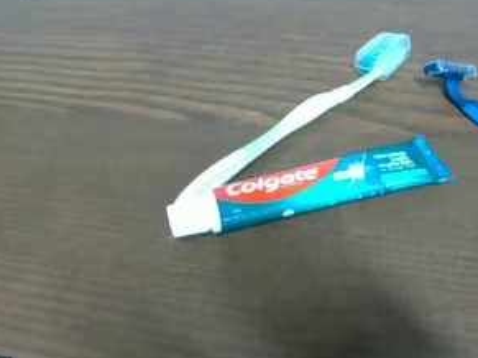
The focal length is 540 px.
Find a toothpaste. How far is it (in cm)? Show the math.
Position in the image: (391, 168)
Edges: (170, 219), (436, 157)
Apparent size = sqrt((436 - 170)^2 + (219 - 157)^2) = 273 px
Physical size: about 14.2 cm
Depth = focal length * physical size / apparent size = 540 * 14.2 / 273 = 28.1 cm
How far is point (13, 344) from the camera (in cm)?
23.2
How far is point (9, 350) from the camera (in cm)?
23.0
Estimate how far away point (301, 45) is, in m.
0.368
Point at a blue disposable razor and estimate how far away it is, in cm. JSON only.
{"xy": [454, 71], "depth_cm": 32.4}
